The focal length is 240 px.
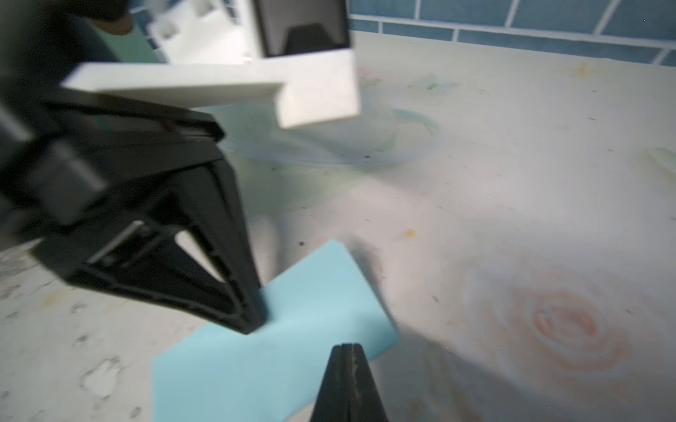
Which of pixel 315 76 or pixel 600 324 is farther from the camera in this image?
pixel 600 324

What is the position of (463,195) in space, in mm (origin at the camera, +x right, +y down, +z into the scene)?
(88, -16, 172)

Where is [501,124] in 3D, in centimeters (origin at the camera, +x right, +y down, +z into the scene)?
(14.4, -7.9, 21.3)

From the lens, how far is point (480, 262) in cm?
14.3

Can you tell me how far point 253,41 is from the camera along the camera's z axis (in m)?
0.08

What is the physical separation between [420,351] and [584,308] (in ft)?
0.29

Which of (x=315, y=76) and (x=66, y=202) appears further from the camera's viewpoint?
(x=315, y=76)

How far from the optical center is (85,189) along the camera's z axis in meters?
0.06

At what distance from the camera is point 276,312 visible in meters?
0.13

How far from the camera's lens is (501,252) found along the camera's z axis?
0.14 m

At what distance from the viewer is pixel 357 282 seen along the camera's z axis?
12.3 cm

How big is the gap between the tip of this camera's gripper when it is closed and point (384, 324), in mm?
35

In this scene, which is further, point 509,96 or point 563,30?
point 563,30

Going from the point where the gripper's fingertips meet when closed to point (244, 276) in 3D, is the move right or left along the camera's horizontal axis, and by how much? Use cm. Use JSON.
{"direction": "left", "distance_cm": 4.7}

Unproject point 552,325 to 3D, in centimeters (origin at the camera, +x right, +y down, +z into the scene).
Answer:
(10.7, 5.0, 12.0)

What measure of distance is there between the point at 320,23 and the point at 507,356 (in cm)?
15.6

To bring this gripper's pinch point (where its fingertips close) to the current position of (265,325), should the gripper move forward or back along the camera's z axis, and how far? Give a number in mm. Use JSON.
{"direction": "forward", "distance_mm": 31}

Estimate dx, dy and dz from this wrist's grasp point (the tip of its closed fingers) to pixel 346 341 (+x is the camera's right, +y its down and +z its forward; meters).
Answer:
(0.002, 0.008, 0.026)

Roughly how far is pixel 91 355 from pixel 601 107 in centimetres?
41.9

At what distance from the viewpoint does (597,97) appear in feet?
0.73

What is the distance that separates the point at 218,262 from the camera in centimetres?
10.7

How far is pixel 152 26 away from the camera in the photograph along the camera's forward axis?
0.278ft

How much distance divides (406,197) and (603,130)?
0.18 metres

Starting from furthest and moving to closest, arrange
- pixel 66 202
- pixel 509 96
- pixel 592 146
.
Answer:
1. pixel 509 96
2. pixel 592 146
3. pixel 66 202

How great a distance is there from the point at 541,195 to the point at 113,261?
0.24 metres

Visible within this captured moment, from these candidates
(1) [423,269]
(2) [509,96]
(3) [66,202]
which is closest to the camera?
(3) [66,202]

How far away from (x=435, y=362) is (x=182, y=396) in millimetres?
127
